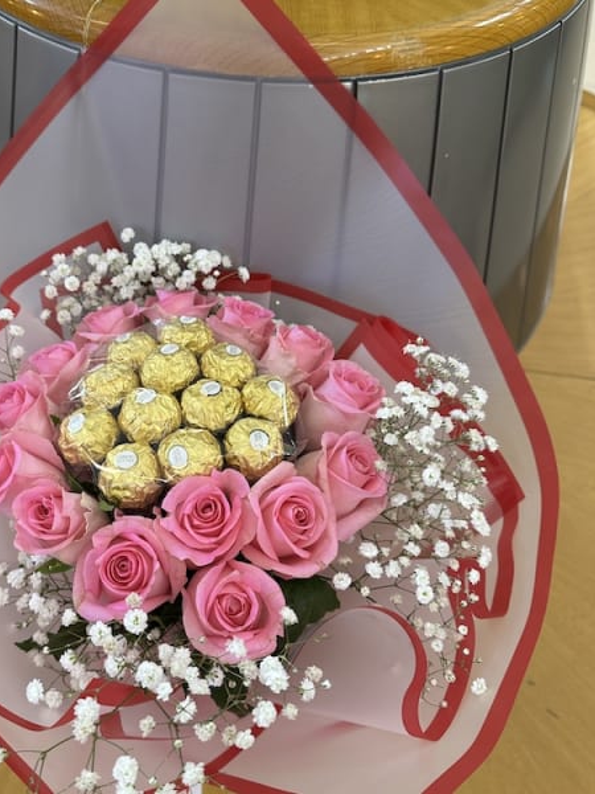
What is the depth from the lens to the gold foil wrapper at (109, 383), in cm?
69.7
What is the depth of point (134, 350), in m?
0.734
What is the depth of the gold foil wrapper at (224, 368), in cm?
71.0
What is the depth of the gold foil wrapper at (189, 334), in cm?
74.2
